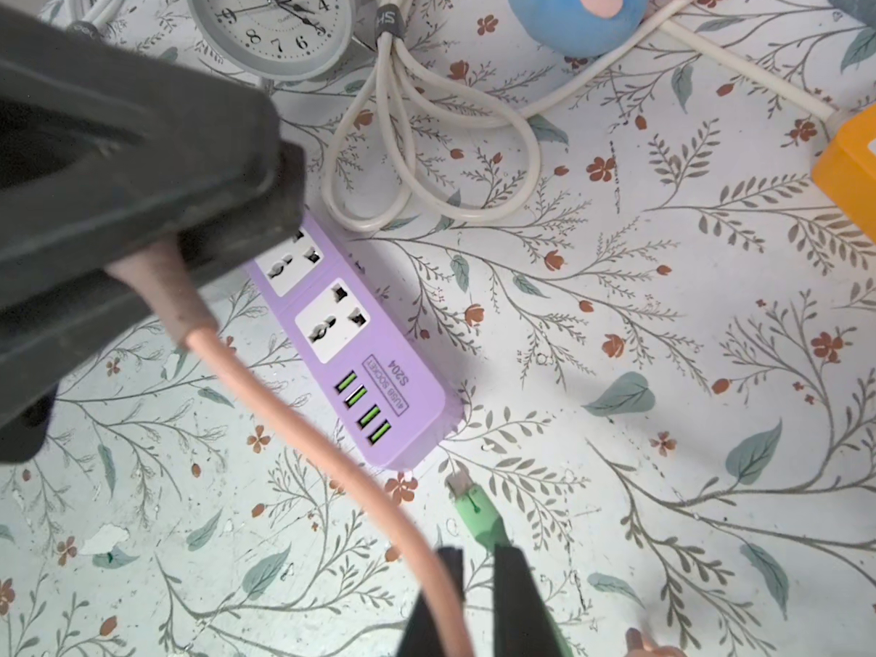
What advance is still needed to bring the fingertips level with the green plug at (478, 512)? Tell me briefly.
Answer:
11 cm or so.
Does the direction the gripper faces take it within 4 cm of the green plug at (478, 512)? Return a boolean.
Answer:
false
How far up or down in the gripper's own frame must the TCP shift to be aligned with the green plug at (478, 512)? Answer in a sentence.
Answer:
Move 11 cm down.
